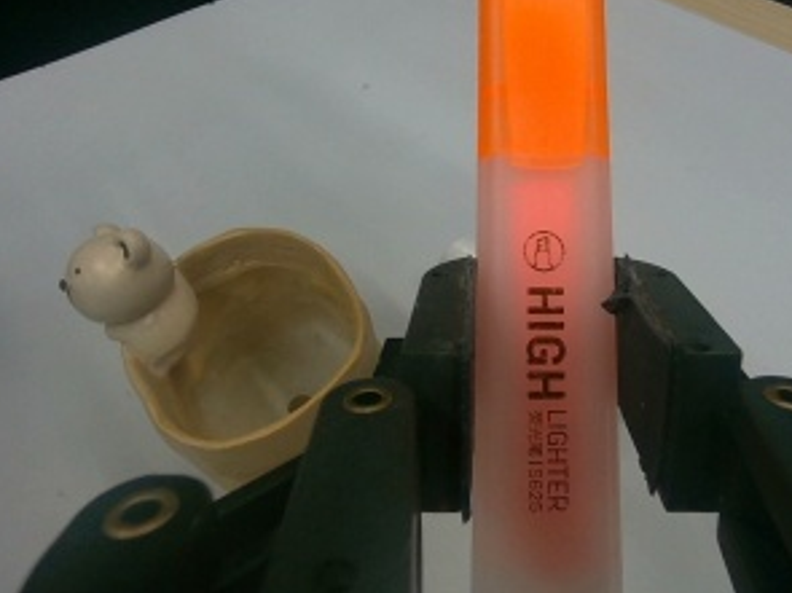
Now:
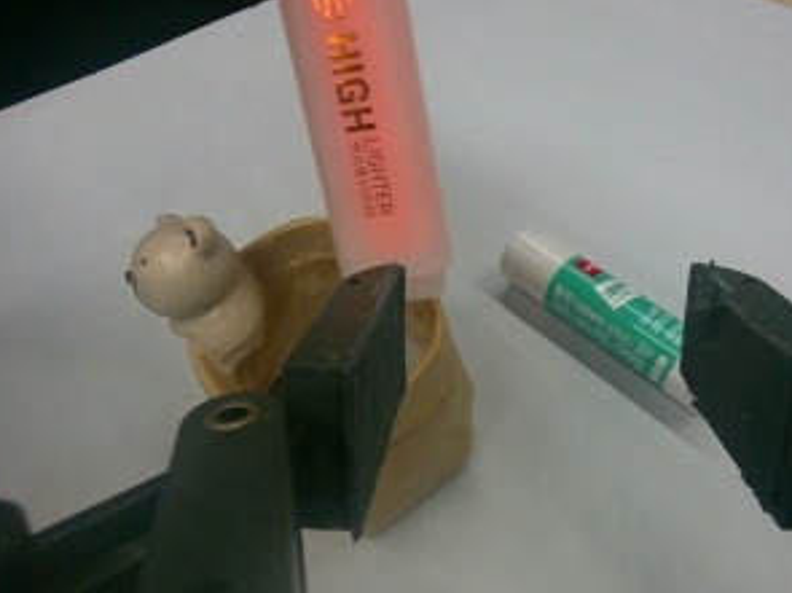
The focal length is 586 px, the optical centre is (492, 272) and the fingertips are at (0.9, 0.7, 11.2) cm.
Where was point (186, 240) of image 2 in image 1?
[119, 251]
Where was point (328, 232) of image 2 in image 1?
[265, 241]
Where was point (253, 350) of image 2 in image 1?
[185, 353]
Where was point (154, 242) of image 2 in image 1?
[87, 253]
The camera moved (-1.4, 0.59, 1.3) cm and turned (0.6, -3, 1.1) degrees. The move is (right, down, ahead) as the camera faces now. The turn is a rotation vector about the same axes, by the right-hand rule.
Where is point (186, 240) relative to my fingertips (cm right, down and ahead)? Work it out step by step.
Match in image 1: (119, 251)
Lens distortion: small, but the parallax is too slight for a reliable depth
Estimated depth ≈ 14.3 cm
Right of the camera = (x − centre x) × depth / focal length = (186 − 492) × 14.3 / 586 = -7.5 cm
Down from the camera = (y − centre y) × depth / focal length = (240 − 272) × 14.3 / 586 = -0.8 cm
Offset = (right, down, depth) − fingertips = (-7.5, -0.8, 14.3) − (0.9, 0.7, 11.2) = (-8.4, -1.5, 3.1) cm
Between the fingers? no
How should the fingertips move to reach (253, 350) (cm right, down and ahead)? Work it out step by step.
Match in image 1: (185, 353)
Lens distortion: small
Without the rotation = (185, 353) rotated by (-0.6, 3, -1.1) degrees = (224, 363)
Parallax in x = 224 − 253 = -29 px
Pixels from centre = 224 − 492 = -268 px
Depth = (focal length × move right − pixels from centre × move ahead) / parallax = (586 × (-1.4) − (-268) × 1.3) / (-29) = (-820.4 − (-348.4)) / (-29) = -472 / (-29) = 16.3 cm
Right of the camera = (x − centre x) × depth / focal length = (253 − 492) × 16.3 / 586 = -6.6 cm
Down from the camera = (y − centre y) × depth / focal length = (350 − 272) × 16.3 / 586 = 2.2 cm
Offset = (right, down, depth) − fingertips = (-6.6, 2.2, 16.3) − (0.9, 0.7, 11.2) = (-7.5, 1.5, 5.1) cm
Between the fingers? no
